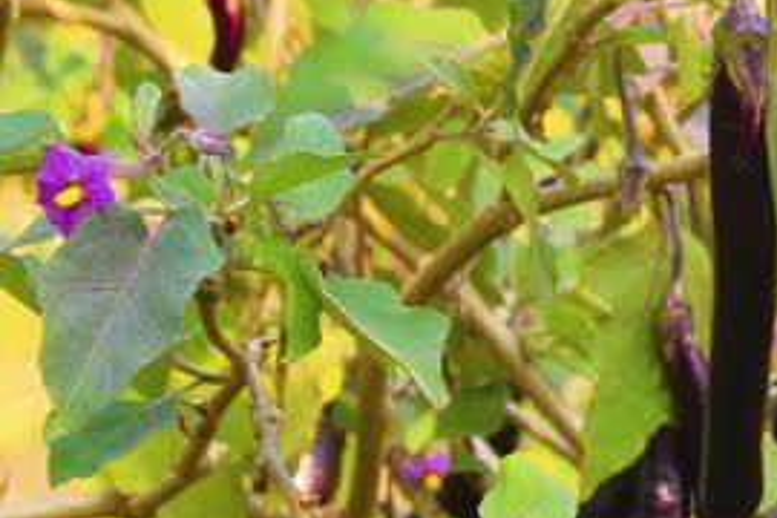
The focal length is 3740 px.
1. How wide is the purple flower located at (73, 185) where the fingers would close on it?
about 4 cm
2. Between the unripe small eggplant located at (741, 269) and the purple flower located at (73, 185), how far is it?
about 33 cm
3. At what distance from the camera does the purple flower located at (73, 185) appear?
about 170 cm
